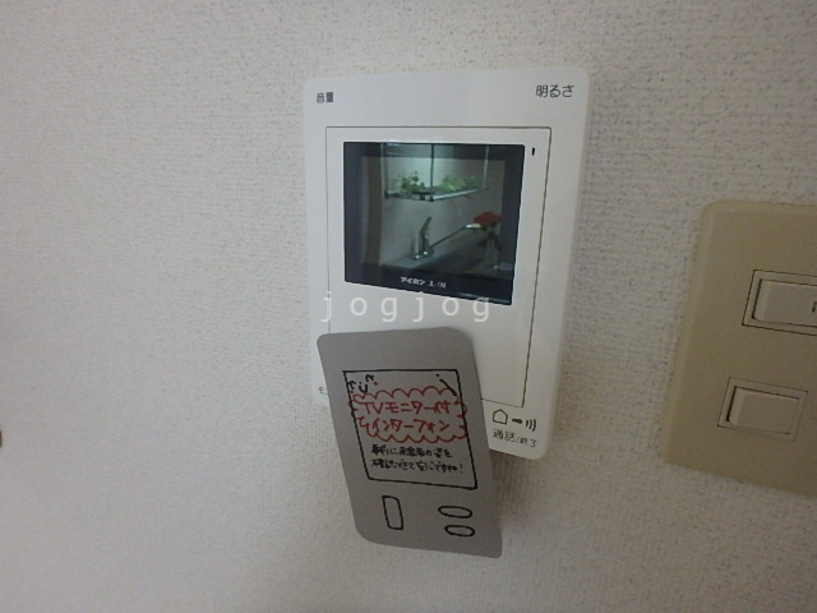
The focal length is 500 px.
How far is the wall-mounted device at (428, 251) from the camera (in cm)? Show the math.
Opposite edges: (516, 68), (518, 457)
Real span ≈ 19.4 cm
Apparent span = √((518 − 516)² + (457 − 68)²) = 389 px
Distance from the camera = focal length × real span ÷ apparent span = 500 × 19.4 ÷ 389 = 24.9 cm
